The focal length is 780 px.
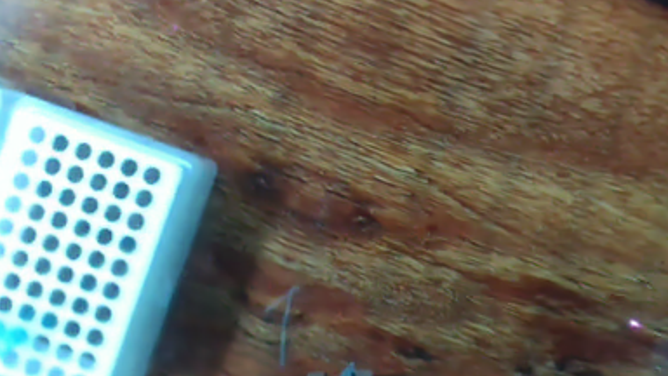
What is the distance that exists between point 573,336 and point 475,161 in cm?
10.1

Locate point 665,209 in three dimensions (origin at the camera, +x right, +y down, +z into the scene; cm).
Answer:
(16.6, 1.1, 39.2)

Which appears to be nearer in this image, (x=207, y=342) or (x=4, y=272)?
(x=4, y=272)

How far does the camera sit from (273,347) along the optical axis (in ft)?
1.31

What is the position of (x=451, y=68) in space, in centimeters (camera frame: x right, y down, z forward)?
(5.9, -6.0, 39.3)

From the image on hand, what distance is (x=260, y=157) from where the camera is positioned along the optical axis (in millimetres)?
399

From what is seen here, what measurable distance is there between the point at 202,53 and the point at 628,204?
0.748 ft

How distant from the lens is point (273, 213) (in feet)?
1.31

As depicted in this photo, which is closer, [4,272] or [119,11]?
[4,272]

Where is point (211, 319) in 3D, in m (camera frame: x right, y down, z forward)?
(-0.062, 0.066, 0.401)

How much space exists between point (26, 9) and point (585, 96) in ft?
0.94

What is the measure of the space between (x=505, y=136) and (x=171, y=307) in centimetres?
19.0

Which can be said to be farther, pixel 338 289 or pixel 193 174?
pixel 338 289

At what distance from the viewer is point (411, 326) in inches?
15.66

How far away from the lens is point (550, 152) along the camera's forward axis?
1.289 ft

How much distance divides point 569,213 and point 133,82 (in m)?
0.23

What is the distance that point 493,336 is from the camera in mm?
397

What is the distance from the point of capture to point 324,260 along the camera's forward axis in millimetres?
399

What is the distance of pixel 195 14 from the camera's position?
39.8 centimetres

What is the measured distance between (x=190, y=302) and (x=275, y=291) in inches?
1.71

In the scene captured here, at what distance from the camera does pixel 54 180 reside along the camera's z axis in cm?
34.4
